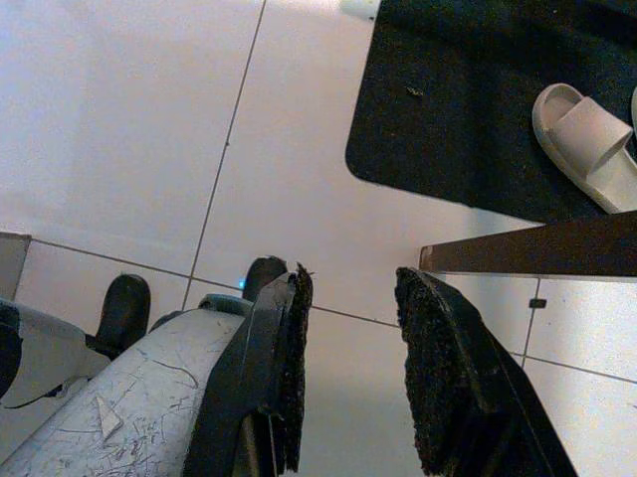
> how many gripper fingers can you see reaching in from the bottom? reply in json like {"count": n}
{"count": 2}
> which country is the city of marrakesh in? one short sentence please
marrakesh is in morocco.
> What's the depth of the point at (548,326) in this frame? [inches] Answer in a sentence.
The estimated depth of the point at (548,326) from the camera is 28.3 in.
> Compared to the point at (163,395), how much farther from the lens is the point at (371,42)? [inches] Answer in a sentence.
Relative to the camera, the point at (371,42) is deeper than the point at (163,395) by 22.9 in.
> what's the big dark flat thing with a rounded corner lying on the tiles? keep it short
a floor mat
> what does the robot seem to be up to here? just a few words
unclear, maybe moving around indoors
